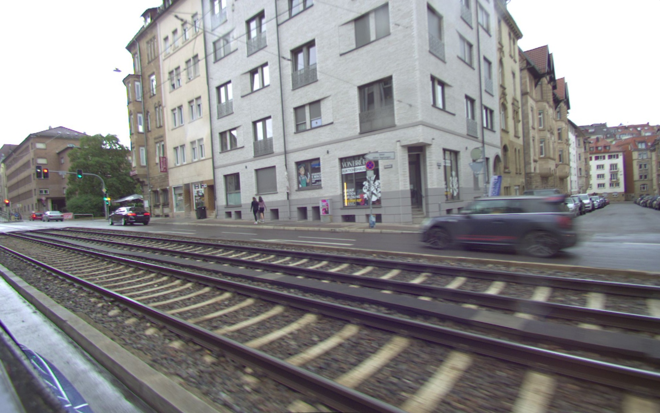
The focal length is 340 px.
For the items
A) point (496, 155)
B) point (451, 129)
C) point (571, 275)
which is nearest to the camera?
point (571, 275)

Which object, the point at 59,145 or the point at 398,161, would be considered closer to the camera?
the point at 398,161

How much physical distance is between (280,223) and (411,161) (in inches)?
347

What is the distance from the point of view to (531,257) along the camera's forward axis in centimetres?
765

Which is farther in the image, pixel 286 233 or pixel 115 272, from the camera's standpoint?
pixel 286 233

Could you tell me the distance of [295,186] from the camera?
2213 cm

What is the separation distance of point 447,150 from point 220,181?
57.6 feet

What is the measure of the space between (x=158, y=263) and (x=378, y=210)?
1159cm

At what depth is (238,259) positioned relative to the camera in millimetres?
9837

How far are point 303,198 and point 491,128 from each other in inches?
619

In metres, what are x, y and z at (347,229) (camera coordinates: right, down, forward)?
(1.08, 1.13, 16.41)

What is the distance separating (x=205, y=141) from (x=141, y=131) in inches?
660

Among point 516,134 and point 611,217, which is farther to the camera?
point 516,134

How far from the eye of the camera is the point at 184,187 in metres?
32.2

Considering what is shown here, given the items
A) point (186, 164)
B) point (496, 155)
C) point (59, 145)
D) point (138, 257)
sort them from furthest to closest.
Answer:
point (59, 145)
point (186, 164)
point (496, 155)
point (138, 257)

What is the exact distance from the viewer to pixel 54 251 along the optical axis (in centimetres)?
1364

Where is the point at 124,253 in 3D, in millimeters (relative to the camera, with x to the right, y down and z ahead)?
(-6655, 1538, 11391)

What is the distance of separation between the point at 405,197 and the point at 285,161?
8993 millimetres

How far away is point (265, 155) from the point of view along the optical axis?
23933 millimetres

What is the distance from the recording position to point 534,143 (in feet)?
130

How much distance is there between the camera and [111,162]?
211 feet

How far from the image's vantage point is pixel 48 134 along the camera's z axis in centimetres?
7970

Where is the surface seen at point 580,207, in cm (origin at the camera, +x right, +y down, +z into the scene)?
(544, 5, 731)
